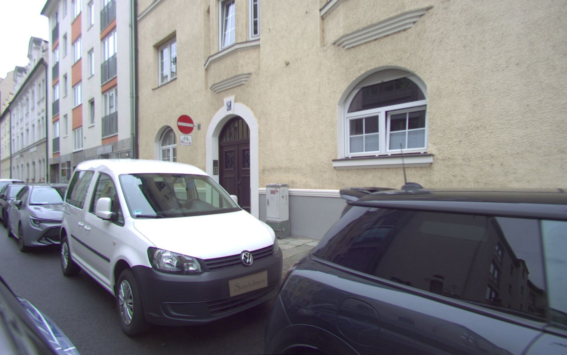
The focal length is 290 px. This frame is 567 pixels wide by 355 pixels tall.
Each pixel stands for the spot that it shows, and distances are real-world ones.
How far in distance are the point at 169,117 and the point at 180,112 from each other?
29.8 inches

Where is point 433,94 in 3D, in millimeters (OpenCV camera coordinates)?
(2509, -1301, 4799)

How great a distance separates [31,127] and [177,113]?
92.6 feet

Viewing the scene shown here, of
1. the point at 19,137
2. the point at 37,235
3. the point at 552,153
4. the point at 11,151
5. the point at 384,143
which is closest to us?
the point at 552,153

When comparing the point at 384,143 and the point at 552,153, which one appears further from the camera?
the point at 384,143

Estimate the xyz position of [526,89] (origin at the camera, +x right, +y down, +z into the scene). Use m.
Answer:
(3.37, -1.15, 4.02)

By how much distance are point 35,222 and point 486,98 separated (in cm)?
841

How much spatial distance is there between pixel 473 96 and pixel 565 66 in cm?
102

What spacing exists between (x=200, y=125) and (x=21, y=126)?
36.7 meters

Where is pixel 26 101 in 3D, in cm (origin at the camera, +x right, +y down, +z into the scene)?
(-2684, -769, 3132)

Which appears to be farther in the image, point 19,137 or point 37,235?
point 19,137

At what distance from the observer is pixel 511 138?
13.6 ft

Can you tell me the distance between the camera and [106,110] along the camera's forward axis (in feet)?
51.3

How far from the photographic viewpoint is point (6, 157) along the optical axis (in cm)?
4449

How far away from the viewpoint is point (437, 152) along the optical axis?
473cm

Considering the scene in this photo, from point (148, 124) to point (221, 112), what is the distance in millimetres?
4730

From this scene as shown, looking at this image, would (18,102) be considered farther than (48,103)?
Yes

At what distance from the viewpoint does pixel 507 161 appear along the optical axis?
4.16 m

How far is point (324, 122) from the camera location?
244 inches

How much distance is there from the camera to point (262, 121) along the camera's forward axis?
7.43 metres

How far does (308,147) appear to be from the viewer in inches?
254

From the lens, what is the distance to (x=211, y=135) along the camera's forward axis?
884 centimetres

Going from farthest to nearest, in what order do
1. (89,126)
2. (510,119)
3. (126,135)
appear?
(89,126)
(126,135)
(510,119)
